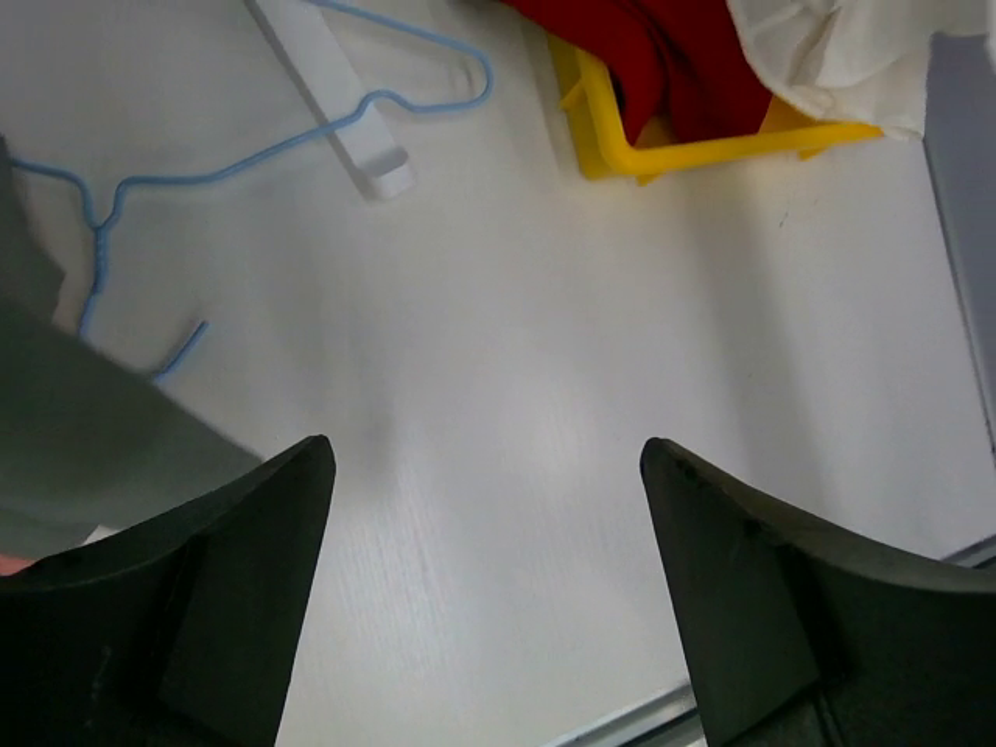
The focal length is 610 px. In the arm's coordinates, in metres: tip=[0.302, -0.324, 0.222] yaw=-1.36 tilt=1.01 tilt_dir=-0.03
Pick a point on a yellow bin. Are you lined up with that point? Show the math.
Yellow bin: at (607, 154)
Where the gripper would land if lowered straight down: (362, 446)
Offset right in the image: about 0.124 m
Offset up in the image: about 0.169 m
Image right, in the arm's axes = (cos(yaw), sin(yaw)) = (cos(-1.36), sin(-1.36)) = (0.209, -0.978)
Image up, in the arm's axes = (-sin(yaw), cos(yaw)) = (0.978, 0.209)
Move = offset right * image right + offset up * image up = 0.124 * (0.209, -0.978) + 0.169 * (0.978, 0.209) = (0.191, -0.086) m
Target = tip + move = (0.302, -0.324) + (0.191, -0.086) = (0.493, -0.410) m
Distance to move = sqrt(0.191^2 + (-0.086)^2) = 0.209 m
Lined up (within 0.02 m)? 0.209 >= 0.02, so no
